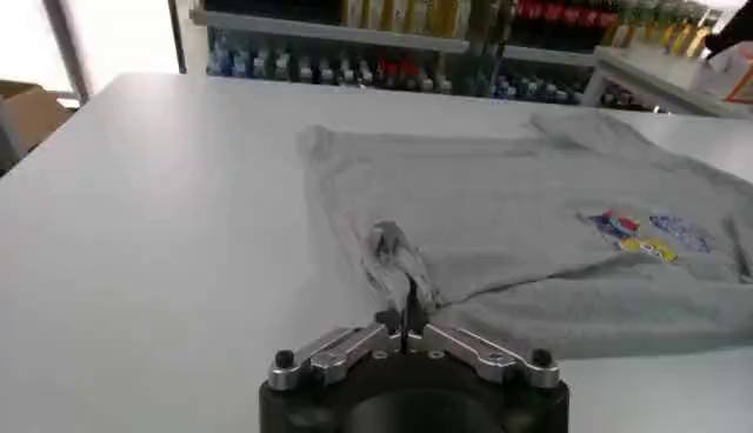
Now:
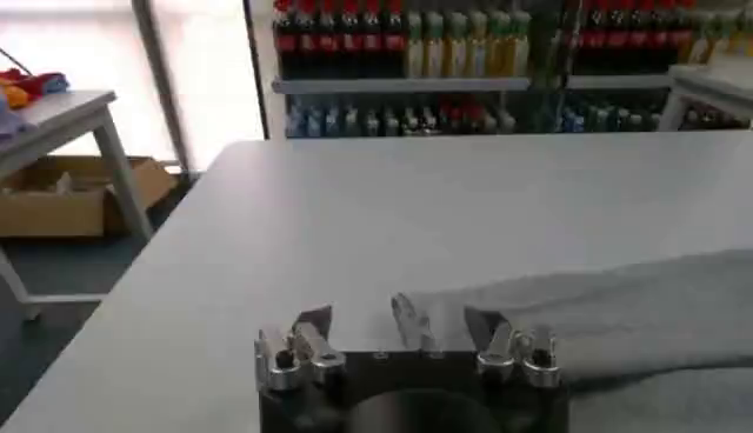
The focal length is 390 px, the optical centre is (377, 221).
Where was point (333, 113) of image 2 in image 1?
[262, 56]
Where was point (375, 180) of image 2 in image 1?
[298, 130]
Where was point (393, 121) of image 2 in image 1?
[327, 72]
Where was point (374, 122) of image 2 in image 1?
[307, 71]
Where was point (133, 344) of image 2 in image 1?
out of view
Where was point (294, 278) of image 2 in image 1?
[192, 233]
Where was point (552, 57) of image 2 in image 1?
[491, 22]
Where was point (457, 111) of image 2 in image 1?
[394, 68]
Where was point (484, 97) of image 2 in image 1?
[422, 56]
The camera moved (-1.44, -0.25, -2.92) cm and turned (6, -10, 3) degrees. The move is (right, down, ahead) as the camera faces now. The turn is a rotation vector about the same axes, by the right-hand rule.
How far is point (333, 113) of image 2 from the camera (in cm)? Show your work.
Same point in image 1: (262, 56)
Lens distortion: small
Without the rotation = (262, 56) rotated by (-6, 10, -3) degrees = (329, 111)
Shift in x = 329 − 333 = -4 px, too small to triangulate
Depth by eye ≈ 143.2 cm
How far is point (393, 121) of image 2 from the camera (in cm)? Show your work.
Same point in image 1: (327, 72)
Lens distortion: small
Without the rotation = (327, 72) rotated by (-6, 10, -3) degrees = (390, 119)
Shift in x = 390 − 393 = -3 px, too small to triangulate
Depth by eye ≈ 140.3 cm
